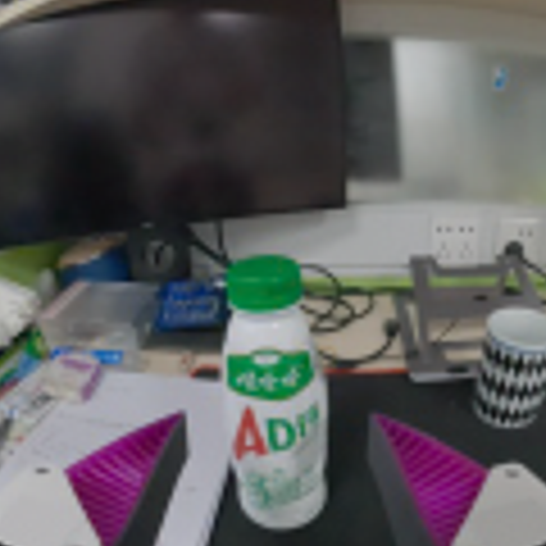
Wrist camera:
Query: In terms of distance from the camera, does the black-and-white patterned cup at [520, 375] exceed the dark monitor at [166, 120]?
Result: No.
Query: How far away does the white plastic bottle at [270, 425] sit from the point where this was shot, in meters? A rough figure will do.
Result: 0.21 meters.
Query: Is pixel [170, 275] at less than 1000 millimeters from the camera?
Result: Yes.
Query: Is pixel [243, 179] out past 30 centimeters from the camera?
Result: Yes.
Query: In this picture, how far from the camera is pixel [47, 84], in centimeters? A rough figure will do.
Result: 42 centimeters.
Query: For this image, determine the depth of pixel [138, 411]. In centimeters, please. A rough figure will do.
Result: 38 centimeters.
